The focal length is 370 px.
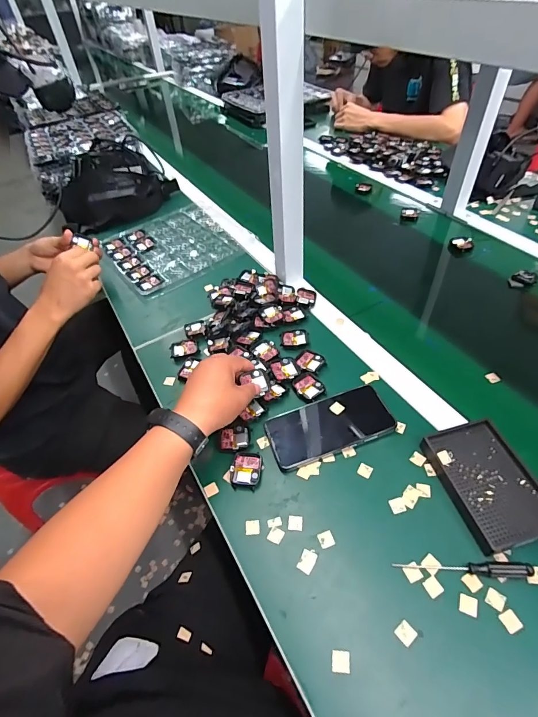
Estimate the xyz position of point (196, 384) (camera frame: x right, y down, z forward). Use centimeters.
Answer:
(-8.6, 3.1, 44.6)

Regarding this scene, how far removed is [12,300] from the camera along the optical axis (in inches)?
28.99

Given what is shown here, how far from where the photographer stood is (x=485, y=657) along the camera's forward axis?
0.339 metres

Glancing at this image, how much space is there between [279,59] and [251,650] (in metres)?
0.769

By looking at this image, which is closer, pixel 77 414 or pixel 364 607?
pixel 364 607

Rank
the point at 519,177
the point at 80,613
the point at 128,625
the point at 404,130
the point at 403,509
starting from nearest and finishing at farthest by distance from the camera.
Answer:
the point at 80,613 → the point at 403,509 → the point at 128,625 → the point at 519,177 → the point at 404,130

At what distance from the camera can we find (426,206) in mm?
874

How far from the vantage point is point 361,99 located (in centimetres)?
149.9

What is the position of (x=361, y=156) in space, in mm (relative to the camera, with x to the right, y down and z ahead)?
(270, -591, 1093)

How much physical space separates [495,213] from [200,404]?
0.828 m

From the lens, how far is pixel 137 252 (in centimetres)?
82.7

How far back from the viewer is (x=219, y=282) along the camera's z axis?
0.729m

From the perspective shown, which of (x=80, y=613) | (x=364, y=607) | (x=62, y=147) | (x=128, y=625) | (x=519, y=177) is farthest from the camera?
(x=62, y=147)

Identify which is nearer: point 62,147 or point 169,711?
point 169,711

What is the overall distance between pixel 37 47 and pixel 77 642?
285.4cm

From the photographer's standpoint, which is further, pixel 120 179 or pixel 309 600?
pixel 120 179

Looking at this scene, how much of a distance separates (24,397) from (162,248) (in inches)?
16.22

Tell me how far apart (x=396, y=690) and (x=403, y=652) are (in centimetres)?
2.9

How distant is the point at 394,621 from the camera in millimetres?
361

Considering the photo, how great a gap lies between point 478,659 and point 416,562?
0.284 feet

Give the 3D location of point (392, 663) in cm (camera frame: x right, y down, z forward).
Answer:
(11.3, 27.8, 34.1)

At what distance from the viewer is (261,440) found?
501 millimetres

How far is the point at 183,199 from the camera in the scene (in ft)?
3.281
